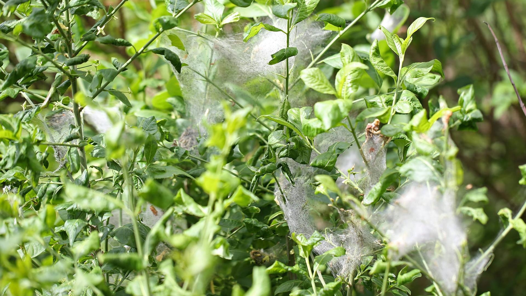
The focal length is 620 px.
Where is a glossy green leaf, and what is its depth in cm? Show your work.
Position in the image: (380, 61)
Edge pixels: (371, 45), (395, 80)
Apparent size = sqrt((395 - 371)**2 + (80 - 45)**2) = 42 px
True size ~ 4.6 cm
Depth = focal length * true size / apparent size = 620 * 4.6 / 42 = 67.9 cm
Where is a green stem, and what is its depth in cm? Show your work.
Position in the image: (287, 61)
Edge pixels: (286, 99), (291, 11)
Apparent size = sqrt((291 - 286)**2 + (99 - 11)**2) = 88 px
True size ~ 10.5 cm
Depth = focal length * true size / apparent size = 620 * 10.5 / 88 = 74.0 cm
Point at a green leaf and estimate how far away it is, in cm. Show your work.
Position in the image: (423, 121)
Edge pixels: (404, 129), (459, 106)
Apparent size = sqrt((459 - 404)**2 + (129 - 106)**2) = 60 px
True size ~ 5.3 cm
Depth = focal length * true size / apparent size = 620 * 5.3 / 60 = 54.8 cm
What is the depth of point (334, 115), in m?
0.540
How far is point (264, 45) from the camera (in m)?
0.838
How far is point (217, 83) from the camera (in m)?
0.897
